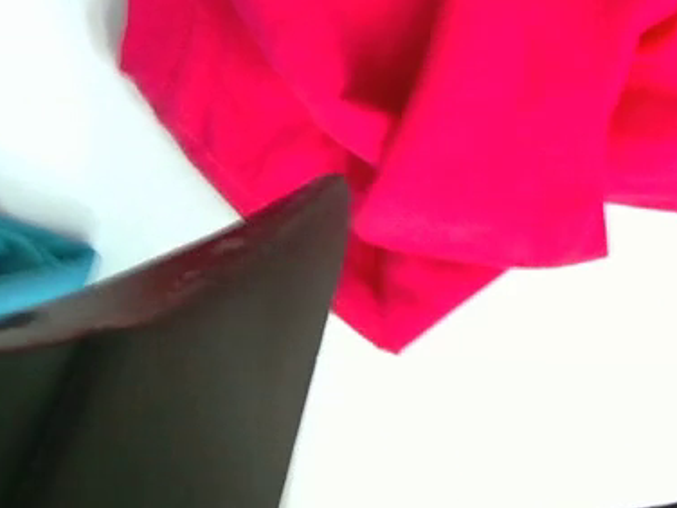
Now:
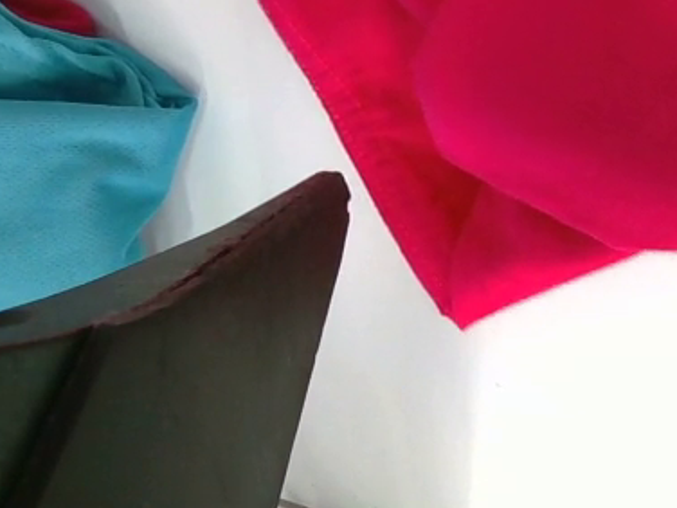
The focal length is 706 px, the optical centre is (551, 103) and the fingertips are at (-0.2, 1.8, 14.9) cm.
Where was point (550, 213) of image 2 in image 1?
[461, 261]
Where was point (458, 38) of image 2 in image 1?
[407, 174]
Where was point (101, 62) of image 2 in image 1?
out of view
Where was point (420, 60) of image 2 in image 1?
[376, 188]
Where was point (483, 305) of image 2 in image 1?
[410, 333]
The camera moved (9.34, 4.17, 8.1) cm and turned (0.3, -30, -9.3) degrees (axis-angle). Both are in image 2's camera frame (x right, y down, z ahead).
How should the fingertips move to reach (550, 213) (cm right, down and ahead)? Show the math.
In image 1: (461, 261)
Lens distortion: small
Without the rotation = (461, 261) rotated by (-0.3, 30, 9.3) degrees = (817, 290)
Parallax in x = 817 - 550 = 267 px
Pixels from centre = 817 - 551 = 266 px
Depth = (focal length * move right - pixels from centre * move ahead) / parallax = (706 * 9.34 - 266 * 8.1) / 267 = (6594.04 - 2154.6) / 267 = 4439.44 / 267 = 16.6 cm
Right of the camera = (x - centre x) * depth / focal length = (550 - 551) * 16.6 / 706 = 0.0 cm
Down from the camera = (y - centre y) * depth / focal length = (213 - 103) * 16.6 / 706 = 2.6 cm
Offset = (right, down, depth) - fingertips = (0.0, 2.6, 16.6) - (-0.2, 1.8, 14.9) = (0.2, 0.8, 1.7) cm
Between the fingers? no
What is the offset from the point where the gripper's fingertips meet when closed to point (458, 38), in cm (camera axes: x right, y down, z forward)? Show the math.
In image 1: (407, 174)
Lens distortion: small
Without the rotation = (407, 174) rotated by (-0.3, 30, 9.3) degrees = (775, 186)
Parallax in x = 775 - 458 = 317 px
Pixels from centre = 775 - 551 = 224 px
Depth = (focal length * move right - pixels from centre * move ahead) / parallax = (706 * 9.34 - 224 * 8.1) / 317 = (6594.04 - 1814.4) / 317 = 4779.64 / 317 = 15.1 cm
Right of the camera = (x - centre x) * depth / focal length = (458 - 551) * 15.1 / 706 = -2.0 cm
Down from the camera = (y - centre y) * depth / focal length = (38 - 103) * 15.1 / 706 = -1.4 cm
Offset = (right, down, depth) - fingertips = (-2.0, -1.4, 15.1) - (-0.2, 1.8, 14.9) = (-1.8, -3.2, 0.2) cm
Between the fingers? no
